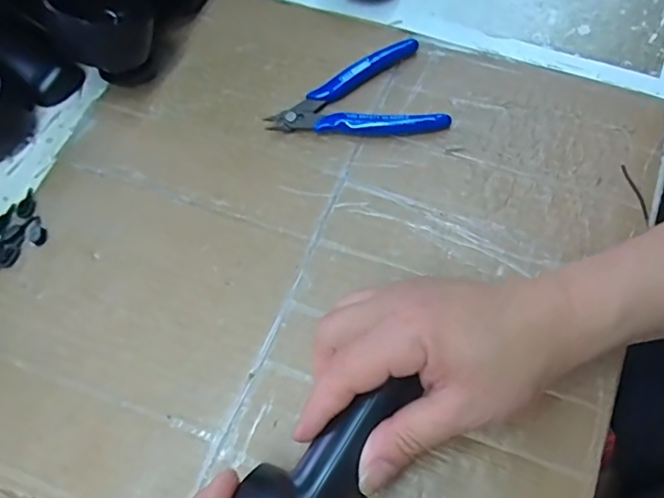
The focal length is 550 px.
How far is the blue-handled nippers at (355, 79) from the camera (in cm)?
38.3
